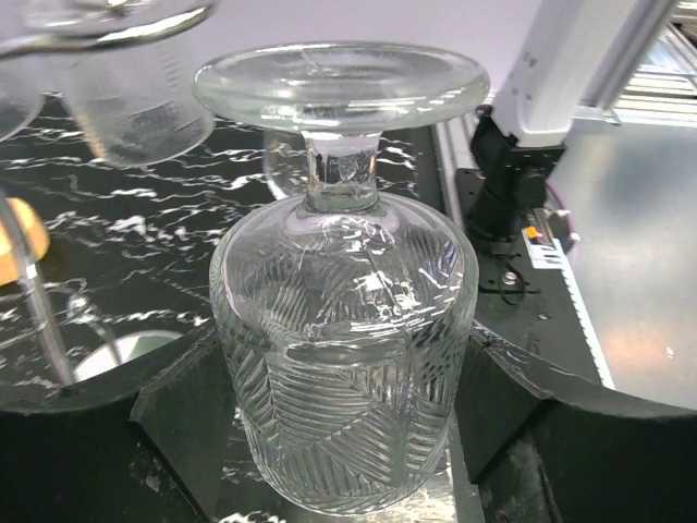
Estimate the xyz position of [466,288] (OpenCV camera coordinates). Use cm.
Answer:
(2.7, 0.5, 9.8)

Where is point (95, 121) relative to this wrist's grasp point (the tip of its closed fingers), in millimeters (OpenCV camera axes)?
(-124, -91, 59)

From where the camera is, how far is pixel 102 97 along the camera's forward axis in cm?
19.9

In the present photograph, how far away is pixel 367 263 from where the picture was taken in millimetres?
88

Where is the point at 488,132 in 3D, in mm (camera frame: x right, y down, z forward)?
(140, -135, 429)

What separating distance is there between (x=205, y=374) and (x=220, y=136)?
56.2 centimetres

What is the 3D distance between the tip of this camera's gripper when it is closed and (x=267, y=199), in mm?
411

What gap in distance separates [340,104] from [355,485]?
0.298 feet

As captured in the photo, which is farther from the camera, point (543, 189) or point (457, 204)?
point (457, 204)

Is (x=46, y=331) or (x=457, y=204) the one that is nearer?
(x=46, y=331)

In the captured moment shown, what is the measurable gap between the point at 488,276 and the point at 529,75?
20.8cm

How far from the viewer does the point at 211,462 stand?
0.369 ft

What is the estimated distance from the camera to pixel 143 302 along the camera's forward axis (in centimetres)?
43.6

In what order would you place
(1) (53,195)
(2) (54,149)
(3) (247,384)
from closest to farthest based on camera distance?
(3) (247,384) → (1) (53,195) → (2) (54,149)

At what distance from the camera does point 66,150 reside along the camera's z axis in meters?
0.566

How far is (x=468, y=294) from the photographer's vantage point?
0.099m

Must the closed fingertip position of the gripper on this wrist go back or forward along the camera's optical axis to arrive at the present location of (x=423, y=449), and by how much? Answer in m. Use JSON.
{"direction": "back", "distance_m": 0.039}

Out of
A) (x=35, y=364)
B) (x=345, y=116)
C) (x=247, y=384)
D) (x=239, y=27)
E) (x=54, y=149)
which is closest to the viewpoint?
(x=345, y=116)

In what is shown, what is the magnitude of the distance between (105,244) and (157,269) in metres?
0.074

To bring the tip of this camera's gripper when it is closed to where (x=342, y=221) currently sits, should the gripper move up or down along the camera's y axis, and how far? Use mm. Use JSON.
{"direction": "up", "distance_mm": 29}

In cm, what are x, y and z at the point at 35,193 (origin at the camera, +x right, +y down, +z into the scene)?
(-38.7, -8.9, 51.7)

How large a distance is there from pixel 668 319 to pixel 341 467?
0.507 metres

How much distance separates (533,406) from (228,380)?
0.085 metres

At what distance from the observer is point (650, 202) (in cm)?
58.1

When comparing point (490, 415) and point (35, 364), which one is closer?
point (490, 415)

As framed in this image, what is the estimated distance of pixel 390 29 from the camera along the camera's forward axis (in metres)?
0.643

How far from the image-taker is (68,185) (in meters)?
0.528
